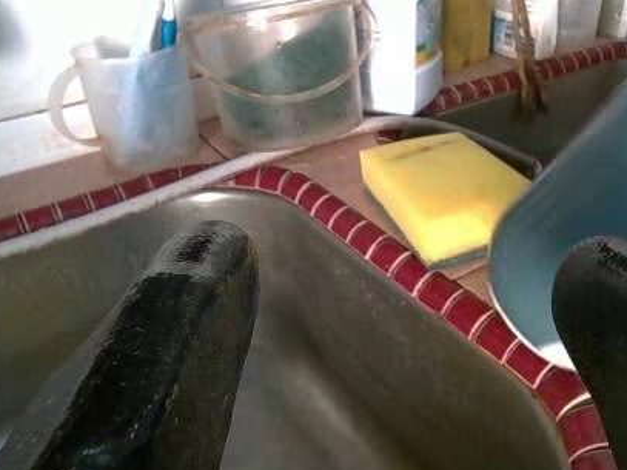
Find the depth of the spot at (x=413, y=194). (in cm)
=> 32.2 centimeters
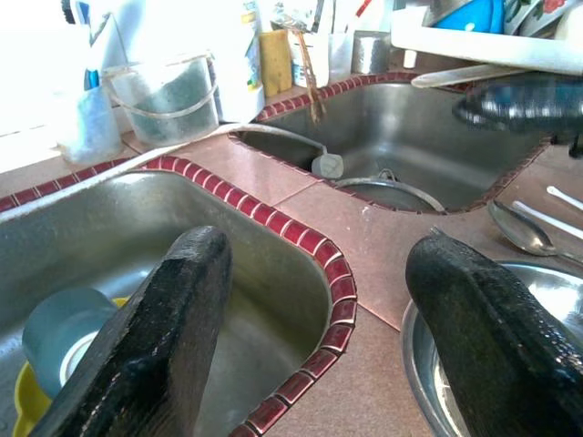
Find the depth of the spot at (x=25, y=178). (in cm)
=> 39.2 centimeters
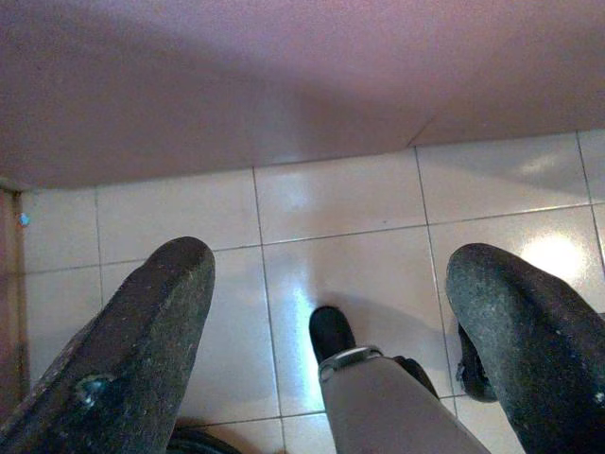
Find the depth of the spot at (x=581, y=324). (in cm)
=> 6.4 centimeters
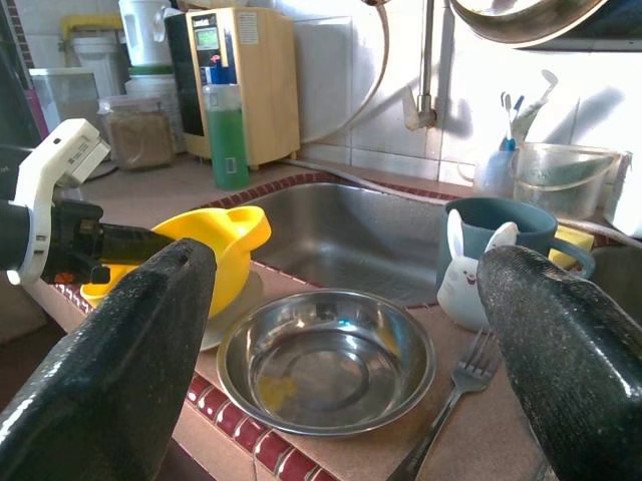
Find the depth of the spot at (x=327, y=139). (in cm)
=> 86.2 centimeters
